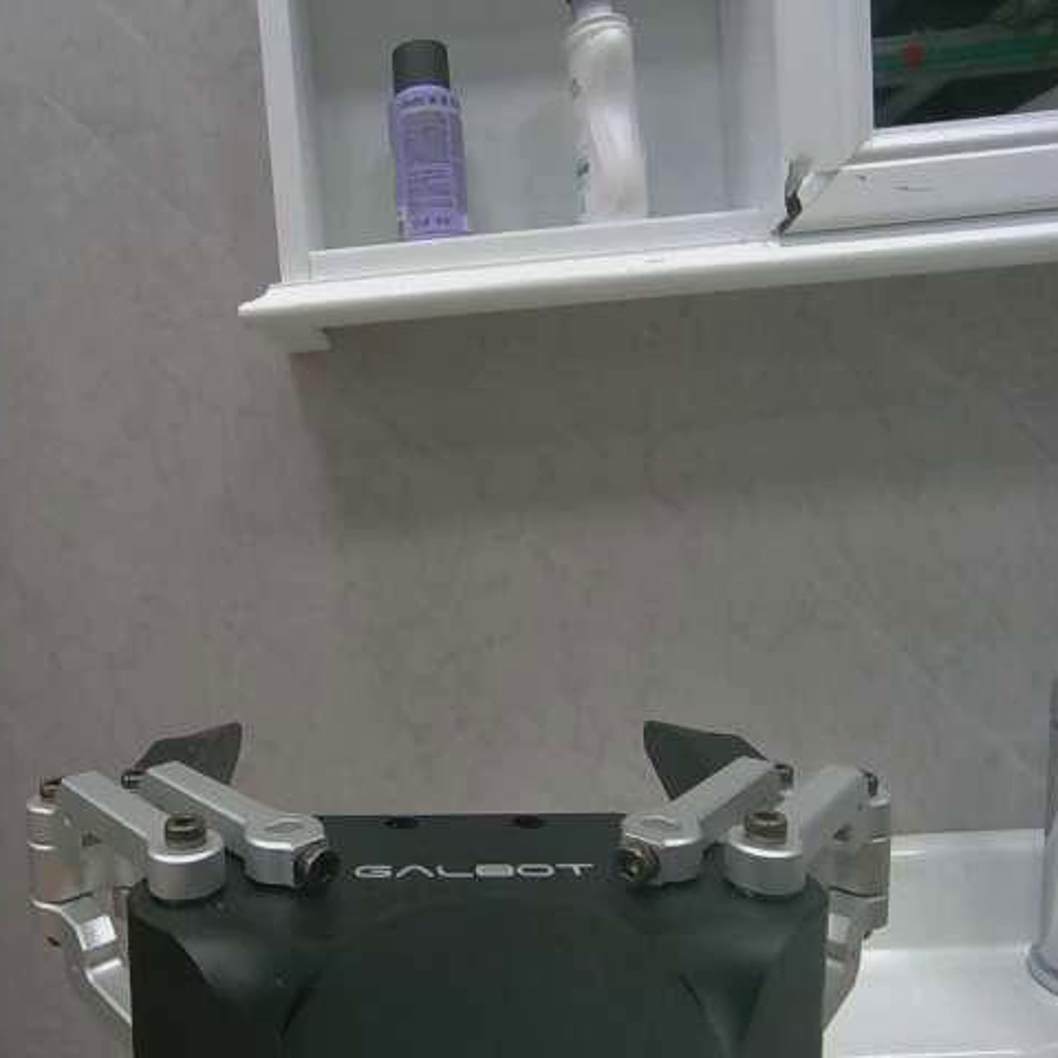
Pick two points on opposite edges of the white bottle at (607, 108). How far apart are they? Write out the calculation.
Physical size ≈ 3.5 cm
Edges: (573, 112), (634, 106)
Size in the image = √((634 - 573)² + (112 - 106)²) = 61 px
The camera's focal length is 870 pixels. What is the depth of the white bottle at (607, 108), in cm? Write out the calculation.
Distance = focal length × physical size / size in the image = 870 × 3.5 / 61 = 49.9 cm
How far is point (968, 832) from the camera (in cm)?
59.7
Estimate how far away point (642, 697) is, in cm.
60.4
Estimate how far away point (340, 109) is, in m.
0.58
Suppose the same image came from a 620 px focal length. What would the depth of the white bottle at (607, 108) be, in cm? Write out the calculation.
Distance = focal length × physical size / size in the image = 620 × 3.5 / 61 = 35.6 cm
